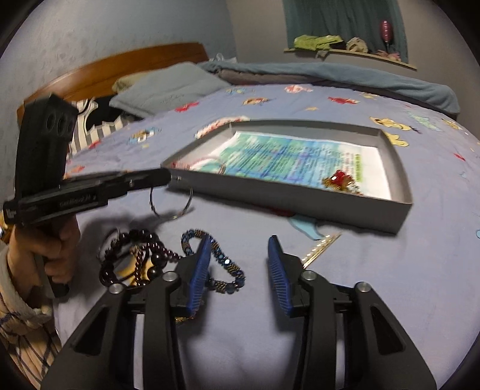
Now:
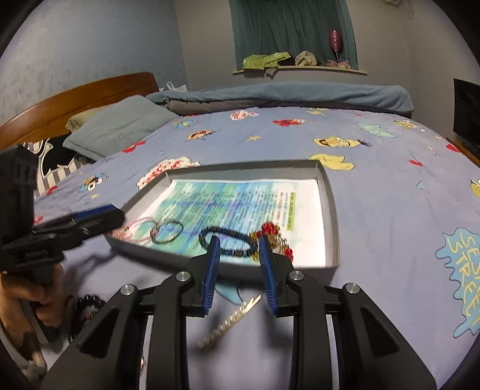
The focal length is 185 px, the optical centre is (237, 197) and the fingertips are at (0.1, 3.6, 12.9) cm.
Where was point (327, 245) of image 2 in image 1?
[393, 194]
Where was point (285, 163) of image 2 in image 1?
[350, 128]
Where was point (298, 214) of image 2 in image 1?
[365, 170]
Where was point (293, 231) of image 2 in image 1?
[362, 182]
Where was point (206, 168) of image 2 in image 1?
[273, 123]
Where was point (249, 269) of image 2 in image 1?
[328, 205]
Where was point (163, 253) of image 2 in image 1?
[242, 180]
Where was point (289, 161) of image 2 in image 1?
[354, 126]
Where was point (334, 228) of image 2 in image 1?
[402, 178]
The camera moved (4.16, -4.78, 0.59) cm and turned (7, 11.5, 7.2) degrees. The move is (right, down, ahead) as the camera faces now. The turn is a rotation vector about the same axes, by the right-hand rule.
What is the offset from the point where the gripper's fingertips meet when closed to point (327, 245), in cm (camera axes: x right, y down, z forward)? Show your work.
In image 1: (393, 194)
Lens distortion: too large to triangulate
Depth ≈ 16.5 cm
Right of the camera ≈ 9.0 cm
Down from the camera ≈ 4.9 cm
From the fingertips = (right, down, depth) - fingertips = (9.0, 4.9, 16.5) - (0.1, 3.6, 12.9) = (8.9, 1.3, 3.6) cm
Is that point where the fingertips would close? no
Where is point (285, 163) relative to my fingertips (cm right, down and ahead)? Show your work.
In image 1: (350, 128)
Lens distortion: too large to triangulate
Depth ≈ 28.5 cm
Right of the camera ≈ 7.6 cm
Down from the camera ≈ -5.3 cm
From the fingertips = (right, down, depth) - fingertips = (7.6, -5.3, 28.5) - (0.1, 3.6, 12.9) = (7.5, -8.9, 15.6) cm
Is that point where the fingertips would close? no
